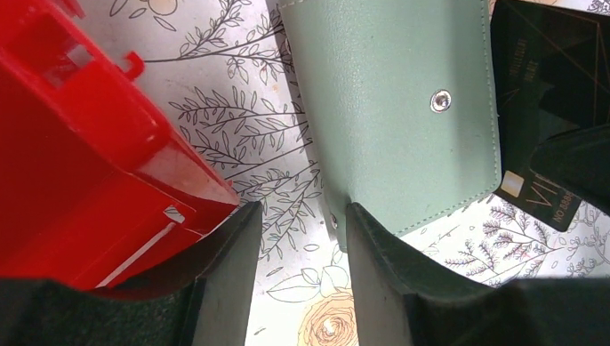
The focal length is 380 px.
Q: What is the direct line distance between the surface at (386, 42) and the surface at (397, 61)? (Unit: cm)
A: Roughly 0.8 centimetres.
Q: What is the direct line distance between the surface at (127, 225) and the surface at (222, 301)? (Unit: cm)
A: Roughly 3.5 centimetres.
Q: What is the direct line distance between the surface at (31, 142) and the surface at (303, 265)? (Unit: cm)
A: Roughly 11.0 centimetres.
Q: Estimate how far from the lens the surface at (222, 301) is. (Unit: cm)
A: Roughly 8.6 centimetres.
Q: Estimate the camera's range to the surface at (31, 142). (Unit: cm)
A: Roughly 11.3 centimetres.
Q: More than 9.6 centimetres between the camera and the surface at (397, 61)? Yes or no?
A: Yes.
